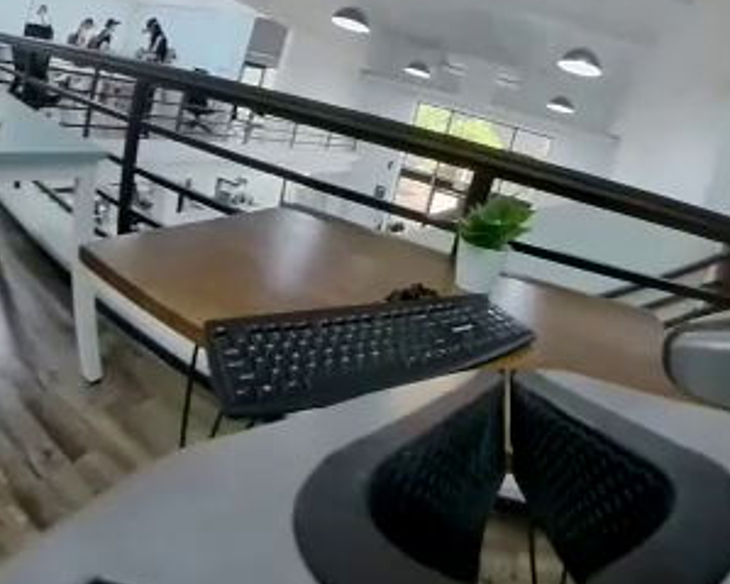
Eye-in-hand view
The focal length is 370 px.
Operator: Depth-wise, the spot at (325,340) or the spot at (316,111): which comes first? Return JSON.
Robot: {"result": "spot at (325,340)"}
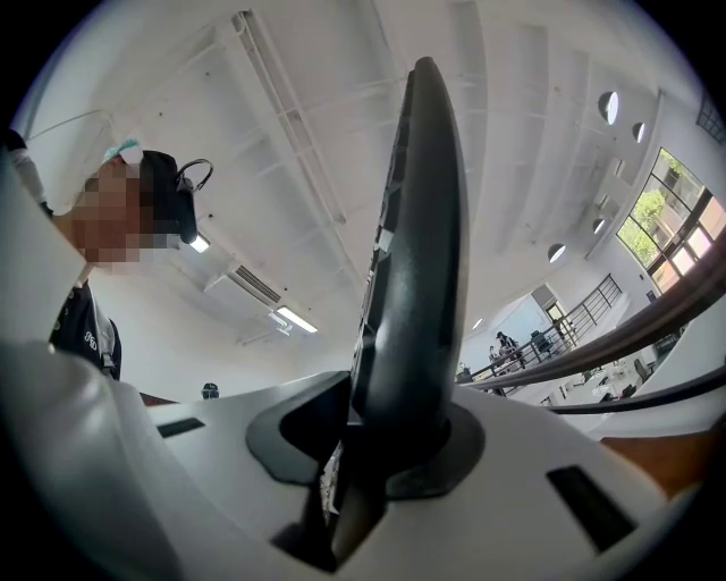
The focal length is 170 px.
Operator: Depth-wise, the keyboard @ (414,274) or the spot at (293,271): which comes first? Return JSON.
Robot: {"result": "keyboard @ (414,274)"}
